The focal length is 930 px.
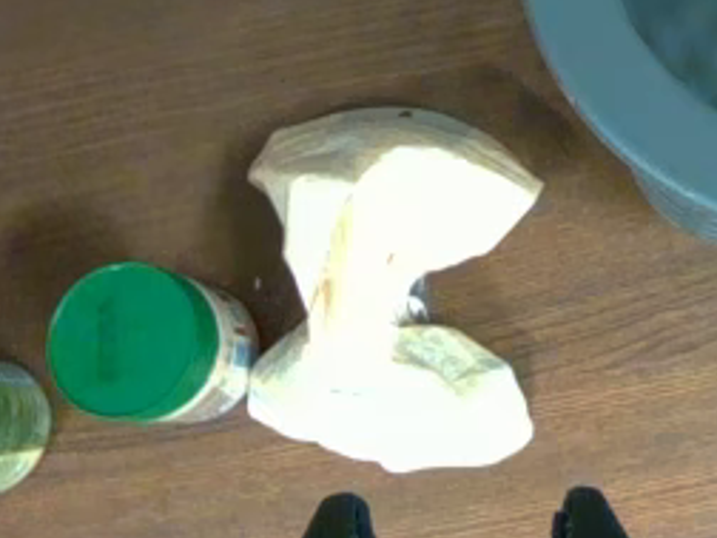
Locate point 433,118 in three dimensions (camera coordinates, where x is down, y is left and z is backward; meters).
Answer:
(-0.076, -0.039, -0.461)

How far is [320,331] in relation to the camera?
40.5 centimetres

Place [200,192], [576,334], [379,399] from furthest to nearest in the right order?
[200,192] > [576,334] > [379,399]

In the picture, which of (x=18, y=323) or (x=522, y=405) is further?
(x=18, y=323)

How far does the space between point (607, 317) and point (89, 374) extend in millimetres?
235

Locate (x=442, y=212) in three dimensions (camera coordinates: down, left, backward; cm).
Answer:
(-2.6, -3.9, -41.9)

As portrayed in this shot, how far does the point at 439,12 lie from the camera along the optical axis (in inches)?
19.36

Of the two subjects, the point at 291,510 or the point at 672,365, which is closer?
the point at 672,365

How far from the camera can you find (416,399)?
41.5cm

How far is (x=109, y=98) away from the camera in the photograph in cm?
53.0

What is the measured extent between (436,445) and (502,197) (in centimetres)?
11.7

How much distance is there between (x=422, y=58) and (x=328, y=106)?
56mm

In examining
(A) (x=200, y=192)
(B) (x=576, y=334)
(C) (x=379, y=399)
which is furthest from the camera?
(A) (x=200, y=192)

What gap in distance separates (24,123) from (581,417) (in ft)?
1.12

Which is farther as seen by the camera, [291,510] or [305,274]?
[291,510]

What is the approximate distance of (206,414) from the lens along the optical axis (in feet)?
1.50

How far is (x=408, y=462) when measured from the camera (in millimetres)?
438

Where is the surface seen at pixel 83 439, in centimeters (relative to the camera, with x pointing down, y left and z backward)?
(8.5, 13.4, -49.8)

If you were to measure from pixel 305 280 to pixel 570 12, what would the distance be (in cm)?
24.7

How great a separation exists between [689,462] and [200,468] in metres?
0.24

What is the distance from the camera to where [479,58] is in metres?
0.48

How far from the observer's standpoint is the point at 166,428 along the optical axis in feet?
1.60

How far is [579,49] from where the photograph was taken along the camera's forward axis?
186mm
